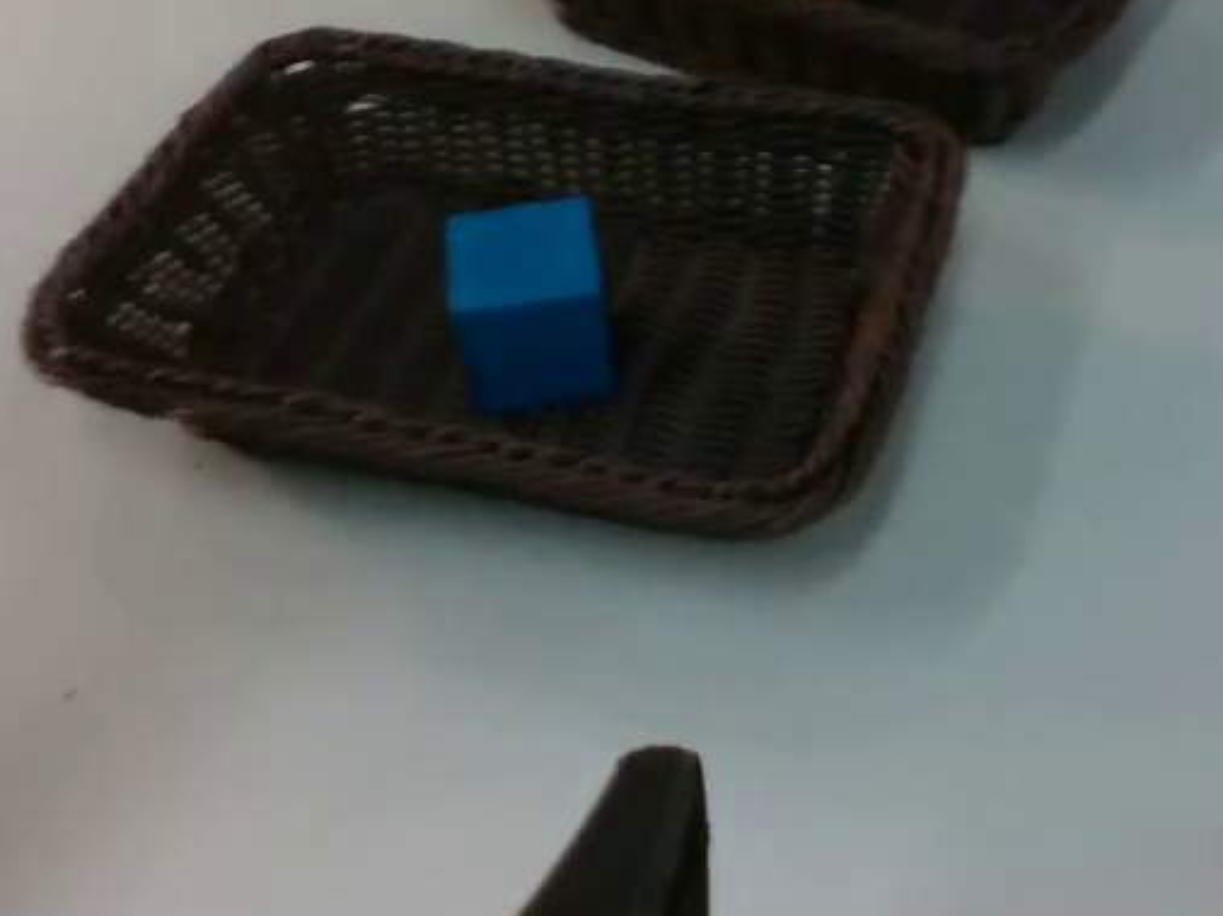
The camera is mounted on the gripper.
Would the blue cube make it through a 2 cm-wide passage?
no
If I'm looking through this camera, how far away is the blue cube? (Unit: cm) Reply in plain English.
Measured from the camera, the blue cube is 48.9 cm away.
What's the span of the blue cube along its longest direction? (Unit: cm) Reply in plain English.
A ruler laid along the blue cube would read about 7.0 cm.
